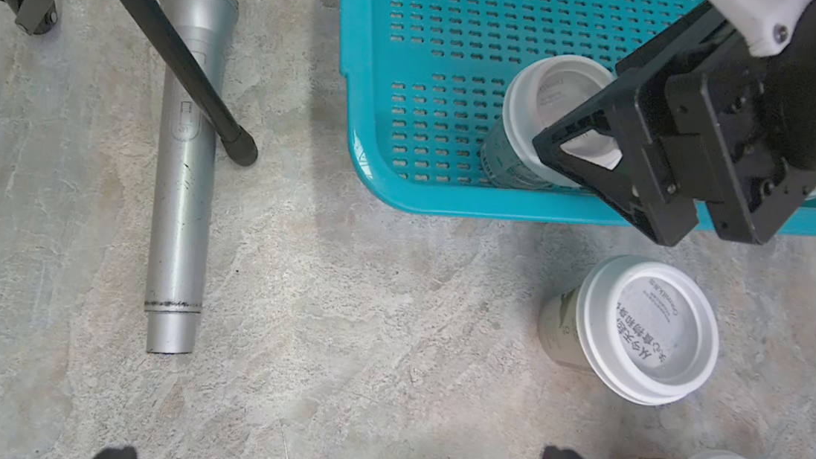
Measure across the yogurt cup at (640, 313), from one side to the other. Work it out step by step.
Actual size ≈ 6.8 cm
Edges: (604, 382), (666, 264)
Size in the image = sqrt((666 - 604)^2 + (382 - 264)^2) = 133 px
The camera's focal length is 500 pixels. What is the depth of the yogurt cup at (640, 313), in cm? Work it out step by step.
Depth = focal length * actual size / size in the image = 500 * 6.8 / 133 = 25.6 cm
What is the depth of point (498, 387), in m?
0.31
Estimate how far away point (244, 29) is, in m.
0.35
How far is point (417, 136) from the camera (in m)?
0.35
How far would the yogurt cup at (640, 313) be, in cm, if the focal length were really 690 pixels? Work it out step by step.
Depth = focal length * actual size / size in the image = 690 * 6.8 / 133 = 35.3 cm
